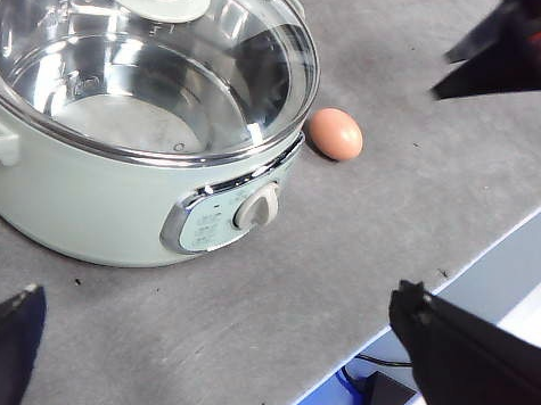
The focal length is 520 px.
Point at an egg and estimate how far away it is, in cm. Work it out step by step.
Pixel: (336, 132)
Edges: (317, 153), (352, 117)
Apparent span = √((352 - 317)² + (153 - 117)²) = 50 px
Physical span ≈ 4.9 cm
Distance from the camera = focal length · physical span / apparent span = 520 · 4.9 / 50 = 51.0 cm
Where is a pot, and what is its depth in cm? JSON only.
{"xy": [78, 190], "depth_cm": 29.6}
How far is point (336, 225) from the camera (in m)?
0.47
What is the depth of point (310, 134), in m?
0.52
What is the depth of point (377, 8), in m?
0.72
